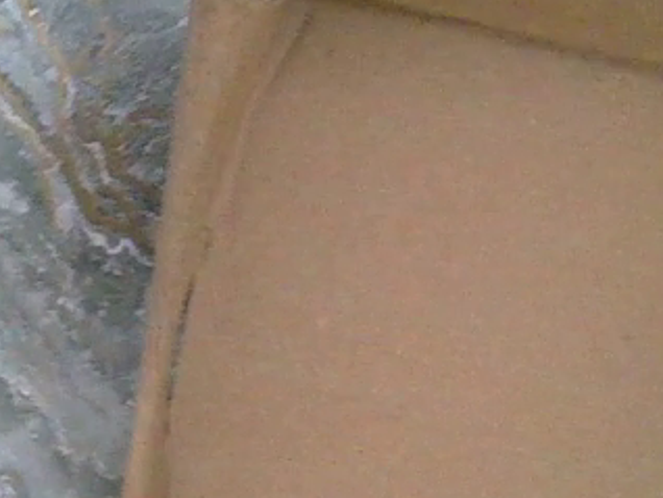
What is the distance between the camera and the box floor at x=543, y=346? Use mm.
Looks like 219 millimetres.
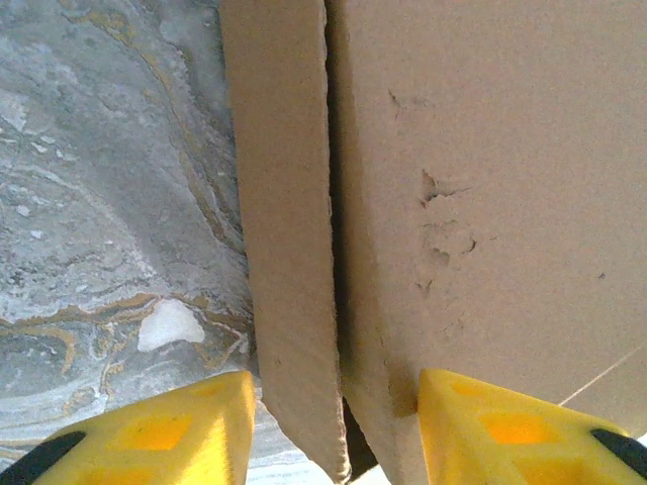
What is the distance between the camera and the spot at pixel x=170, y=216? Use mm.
Looks like 125 millimetres.
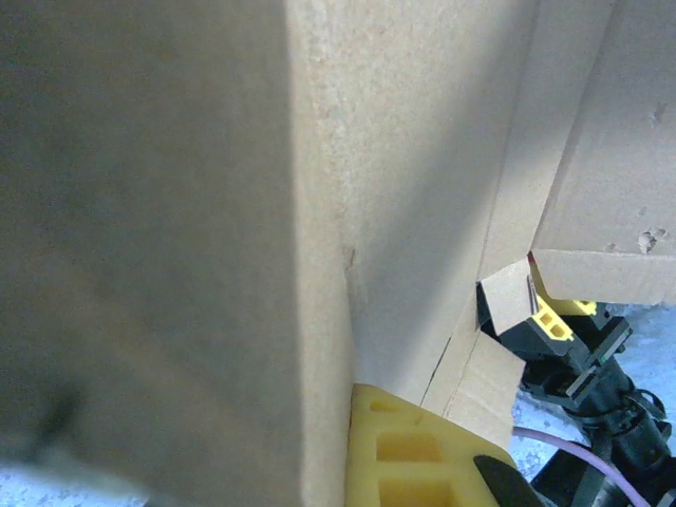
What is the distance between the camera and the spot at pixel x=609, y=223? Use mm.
Looks like 278 millimetres.
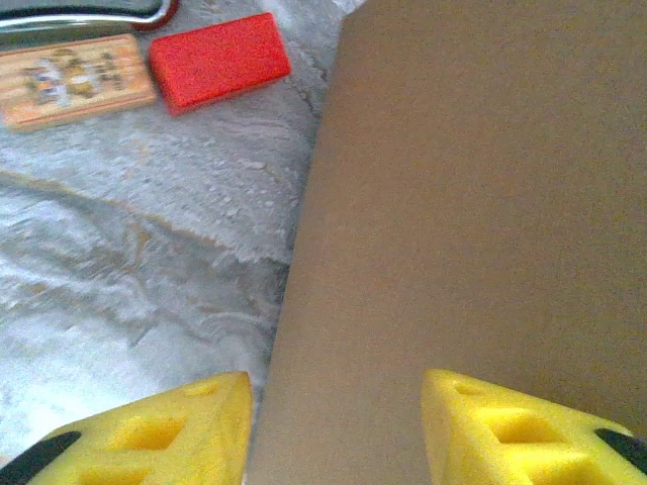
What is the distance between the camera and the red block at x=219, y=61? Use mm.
Looks like 181 millimetres.
